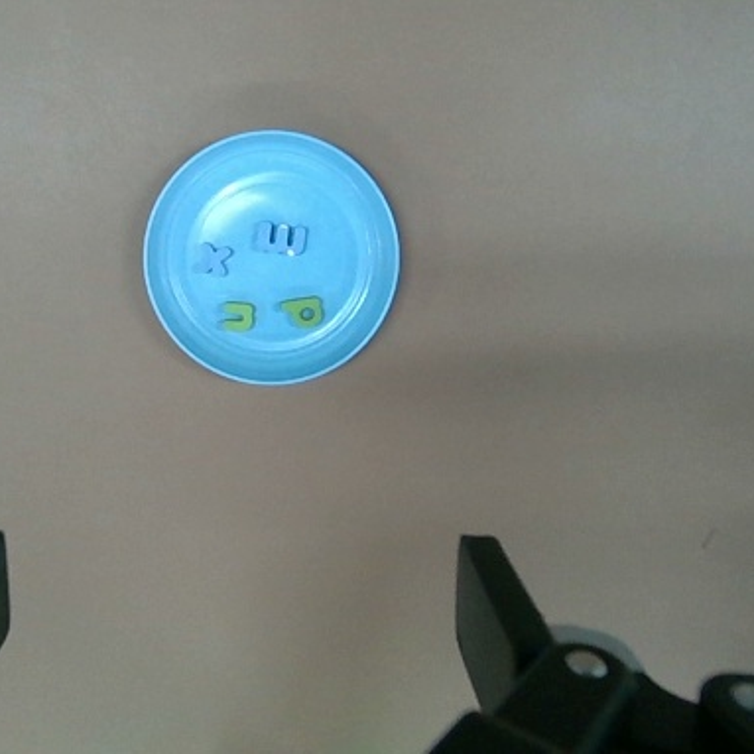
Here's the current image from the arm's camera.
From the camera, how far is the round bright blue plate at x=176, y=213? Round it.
60 cm

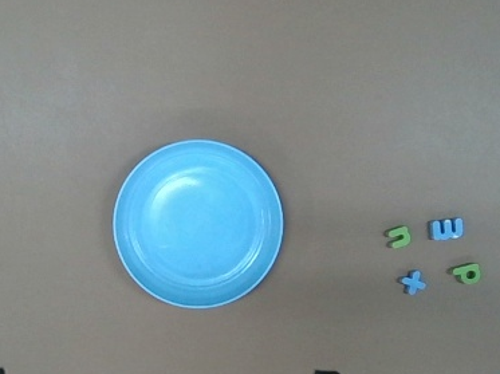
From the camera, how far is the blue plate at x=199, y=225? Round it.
63 cm

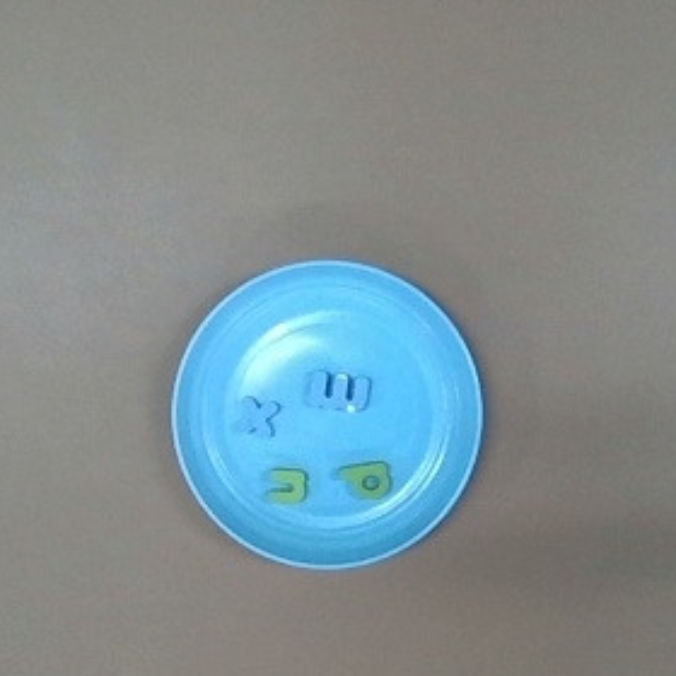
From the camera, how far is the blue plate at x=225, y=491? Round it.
62 cm

